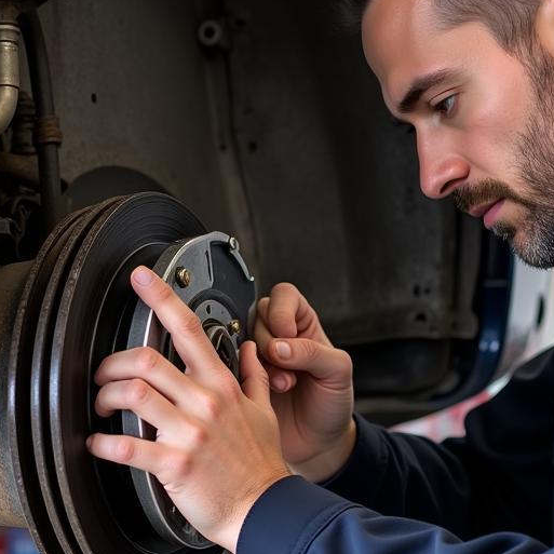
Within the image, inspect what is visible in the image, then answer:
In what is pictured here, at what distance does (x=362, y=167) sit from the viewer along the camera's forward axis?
5.38ft

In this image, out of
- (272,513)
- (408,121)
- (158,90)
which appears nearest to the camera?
(272,513)

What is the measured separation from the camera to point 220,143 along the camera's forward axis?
5.26ft

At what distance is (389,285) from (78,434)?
2.48 ft

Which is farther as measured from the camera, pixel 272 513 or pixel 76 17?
pixel 76 17

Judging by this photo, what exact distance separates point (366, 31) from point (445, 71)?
0.14 m

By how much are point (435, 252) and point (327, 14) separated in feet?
1.01

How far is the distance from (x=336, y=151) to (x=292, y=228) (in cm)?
11

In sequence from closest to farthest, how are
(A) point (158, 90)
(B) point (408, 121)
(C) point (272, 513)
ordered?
(C) point (272, 513) < (B) point (408, 121) < (A) point (158, 90)

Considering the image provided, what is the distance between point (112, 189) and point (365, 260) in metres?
0.40

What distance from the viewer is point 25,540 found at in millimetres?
6018

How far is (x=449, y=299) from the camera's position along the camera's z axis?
1652mm

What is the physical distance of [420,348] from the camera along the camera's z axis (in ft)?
5.58

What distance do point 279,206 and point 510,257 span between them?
0.28 meters

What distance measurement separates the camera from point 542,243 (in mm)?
1172

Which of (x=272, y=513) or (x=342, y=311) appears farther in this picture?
(x=342, y=311)

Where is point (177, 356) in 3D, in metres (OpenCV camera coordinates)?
(-0.07, 0.06, 1.03)

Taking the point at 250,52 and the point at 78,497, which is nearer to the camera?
the point at 78,497

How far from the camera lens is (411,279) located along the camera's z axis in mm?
1652

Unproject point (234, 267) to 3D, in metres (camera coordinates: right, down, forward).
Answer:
(-0.03, -0.01, 1.13)

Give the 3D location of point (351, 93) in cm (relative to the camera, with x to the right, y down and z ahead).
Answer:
(9, -21, 160)

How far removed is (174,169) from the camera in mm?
1500

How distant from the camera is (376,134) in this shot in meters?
1.62
